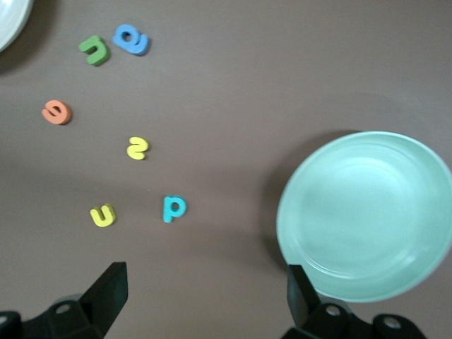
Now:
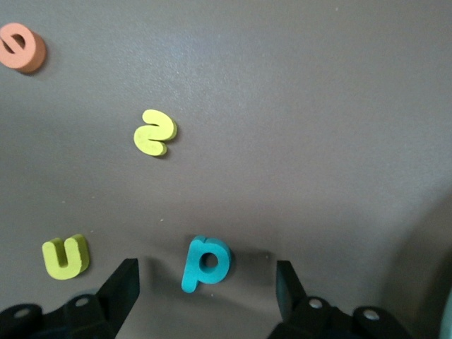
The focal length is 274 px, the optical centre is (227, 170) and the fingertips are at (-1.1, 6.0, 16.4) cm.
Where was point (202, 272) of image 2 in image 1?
[173, 212]
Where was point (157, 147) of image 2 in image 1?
[140, 155]
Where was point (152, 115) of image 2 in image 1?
[134, 139]
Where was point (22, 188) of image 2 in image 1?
[72, 184]
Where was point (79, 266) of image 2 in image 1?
[111, 218]
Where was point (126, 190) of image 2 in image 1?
[127, 178]
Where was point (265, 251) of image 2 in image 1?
[203, 197]
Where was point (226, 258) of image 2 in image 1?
[183, 204]
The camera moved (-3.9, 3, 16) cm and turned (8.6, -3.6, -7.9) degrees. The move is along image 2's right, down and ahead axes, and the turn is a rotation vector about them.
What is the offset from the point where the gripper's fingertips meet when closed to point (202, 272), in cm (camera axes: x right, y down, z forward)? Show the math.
In image 1: (173, 212)
Lens distortion: small, but the parallax is too slight for a reliable depth
Depth by eye ≈ 15.4 cm
Right of the camera = (x - centre x) × depth / focal length = (202 - 227) × 15.4 / 274 = -1.4 cm
Down from the camera = (y - centre y) × depth / focal length = (272 - 170) × 15.4 / 274 = 5.7 cm
From the fingertips = (right, down, depth) - fingertips = (-1.4, 5.7, 15.4) - (-1.1, 6.0, 16.4) = (-0.3, -0.3, -1.0) cm
If I closed now, would that point be between the fingertips? yes
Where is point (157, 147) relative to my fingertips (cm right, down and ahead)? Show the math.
In image 1: (140, 155)
Lens distortion: small
Without the rotation = (140, 155) rotated by (-8.6, 3.6, 7.9) degrees = (159, 186)
Shift in y = 186 - 147 = 39 px
Pixels from centre = 186 - 170 = 16 px
Depth = (focal length × move down - pixels from centre × move ahead) / shift = (274 × 3 - 16 × 16) / 39 = (822 - 256) / 39 = 566 / 39 = 14.5 cm
Right of the camera = (x - centre x) × depth / focal length = (157 - 227) × 14.5 / 274 = -3.7 cm
Down from the camera = (y - centre y) × depth / focal length = (147 - 170) × 14.5 / 274 = -1.2 cm
From the fingertips = (right, down, depth) - fingertips = (-3.7, -1.2, 14.5) - (-1.1, 6.0, 16.4) = (-2.6, -7.2, -1.9) cm
If I closed now, would that point be between the fingertips? no
